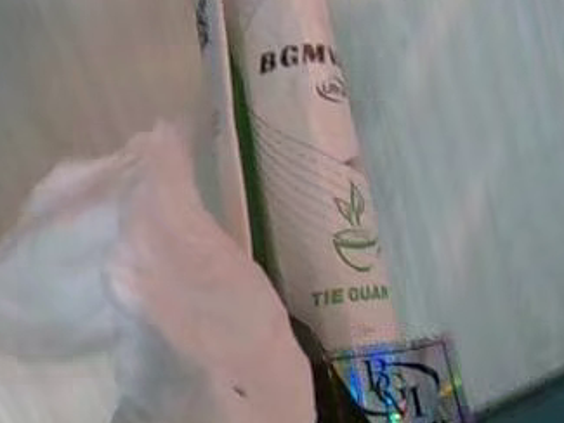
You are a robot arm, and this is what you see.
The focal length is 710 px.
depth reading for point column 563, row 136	77.0 centimetres.
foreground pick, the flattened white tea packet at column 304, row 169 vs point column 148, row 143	Point column 148, row 143.
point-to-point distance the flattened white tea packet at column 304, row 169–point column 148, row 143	3.4 centimetres.
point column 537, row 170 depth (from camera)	76.3 centimetres.
